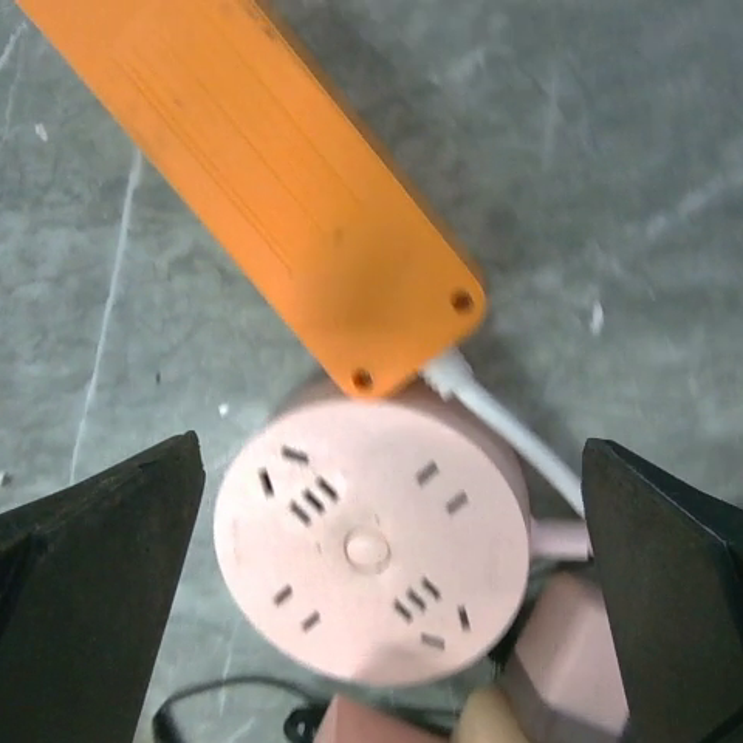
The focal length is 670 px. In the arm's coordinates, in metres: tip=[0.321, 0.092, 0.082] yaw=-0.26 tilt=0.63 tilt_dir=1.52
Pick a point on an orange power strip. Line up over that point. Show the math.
Orange power strip: pixel (198, 68)
Going straight down, the gripper lands at: (425, 388)
Offset right in the picture ≈ -0.057 m
Offset up in the picture ≈ 0.087 m
Picture right, in the arm's axes = (cos(yaw), sin(yaw)) = (cos(-0.26), sin(-0.26)) = (0.966, -0.257)
Picture up, in the arm's axes = (-sin(yaw), cos(yaw)) = (0.257, 0.966)
Move = offset right * picture right + offset up * picture up = -0.057 * (0.966, -0.257) + 0.087 * (0.257, 0.966) = (-0.033, 0.099) m
Target = tip + move = (0.321, 0.092) + (-0.033, 0.099) = (0.288, 0.191) m
Length of the move = sqrt((-0.033)^2 + 0.099^2) = 0.104 m
Lined up already (within 0.02 m)? 0.104 >= 0.02, so no
